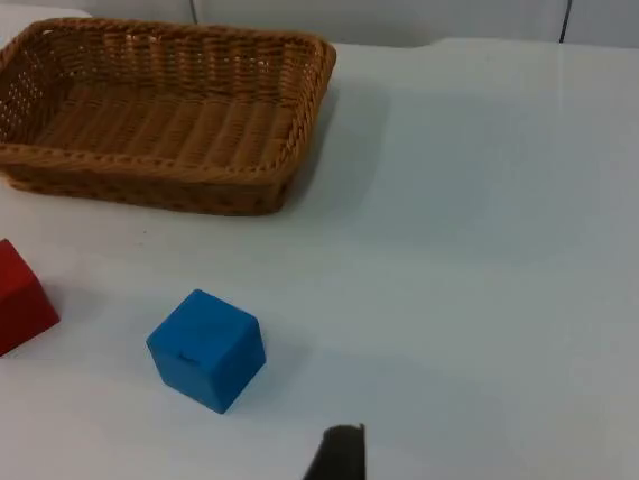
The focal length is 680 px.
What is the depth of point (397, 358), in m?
0.466
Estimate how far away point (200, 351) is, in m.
0.415
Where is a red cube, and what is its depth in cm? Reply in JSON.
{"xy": [22, 304], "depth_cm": 46.0}
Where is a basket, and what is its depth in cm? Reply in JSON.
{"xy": [158, 112], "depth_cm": 63.2}
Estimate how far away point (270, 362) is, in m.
0.466
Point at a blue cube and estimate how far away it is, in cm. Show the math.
Pixel: (207, 351)
Endpoints: (168, 316), (249, 382)
Span in pixels = sqrt((249 - 168)^2 + (382 - 316)^2) = 104 px
True span ≈ 6.8 cm
Distance = focal length * true span / span in pixels = 680 * 6.8 / 104 = 44.5 cm
